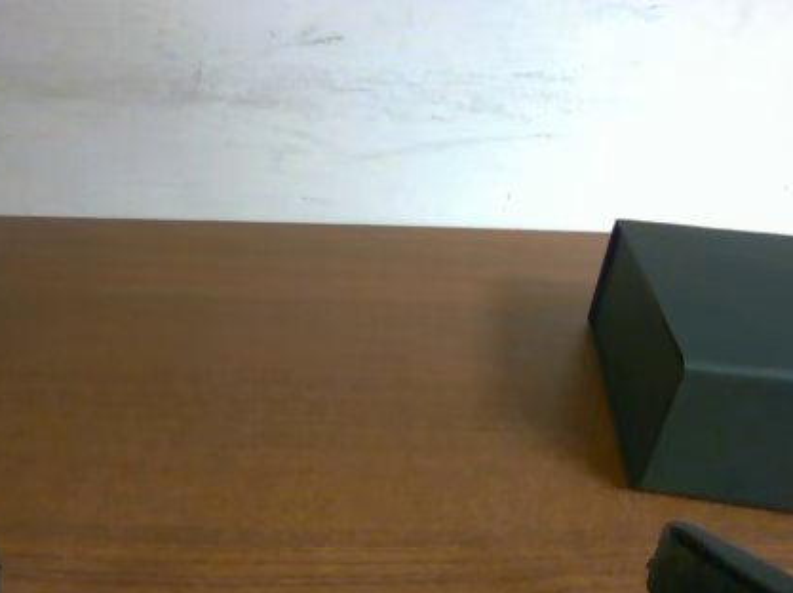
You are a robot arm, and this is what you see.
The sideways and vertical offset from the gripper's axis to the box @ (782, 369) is 19.9cm right and 5.9cm down.
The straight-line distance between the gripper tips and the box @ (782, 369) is 26.9cm.
